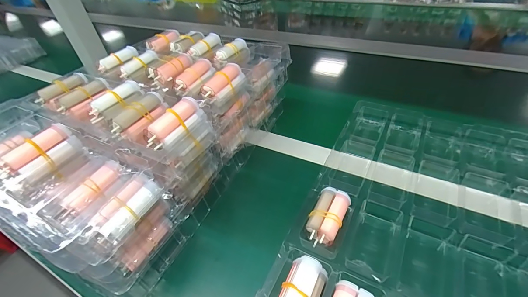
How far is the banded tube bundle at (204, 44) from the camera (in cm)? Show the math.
Edge pixels: (190, 55), (219, 35)
Actual size ≈ 6.0 cm
Size in pixels = √((219 − 190)² + (55 − 35)²) = 35 px
Focal length ≈ 260 px
Depth = focal length × actual size / size in pixels = 260 × 6.0 / 35 = 44.6 cm
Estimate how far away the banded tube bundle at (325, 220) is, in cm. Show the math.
Edge pixels: (341, 190), (313, 246)
Actual size ≈ 7.5 cm
Size in pixels = √((341 − 313)² + (246 − 190)²) = 63 px
Depth = focal length × actual size / size in pixels = 260 × 7.5 / 63 = 31.0 cm
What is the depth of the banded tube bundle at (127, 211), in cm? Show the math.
Edge pixels: (100, 234), (156, 183)
Actual size ≈ 7.1 cm
Size in pixels = √((156 − 100)² + (234 − 183)²) = 76 px
Depth = focal length × actual size / size in pixels = 260 × 7.1 / 76 = 24.3 cm
